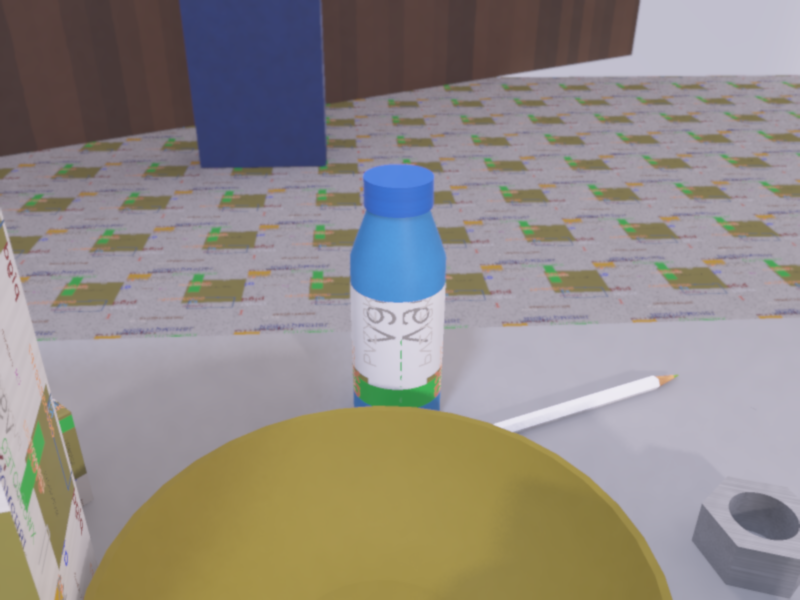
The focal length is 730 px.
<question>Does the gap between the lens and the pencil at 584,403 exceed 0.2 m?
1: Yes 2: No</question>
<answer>1</answer>
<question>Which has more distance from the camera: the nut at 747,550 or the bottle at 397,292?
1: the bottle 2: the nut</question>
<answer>1</answer>
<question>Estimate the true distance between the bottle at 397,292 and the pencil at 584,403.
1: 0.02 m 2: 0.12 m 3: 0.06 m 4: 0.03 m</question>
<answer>2</answer>
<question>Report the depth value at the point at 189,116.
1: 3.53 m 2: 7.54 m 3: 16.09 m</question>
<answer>1</answer>
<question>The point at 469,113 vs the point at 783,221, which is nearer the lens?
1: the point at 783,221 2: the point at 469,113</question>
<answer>1</answer>
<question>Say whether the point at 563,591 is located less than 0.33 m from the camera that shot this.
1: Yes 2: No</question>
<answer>1</answer>
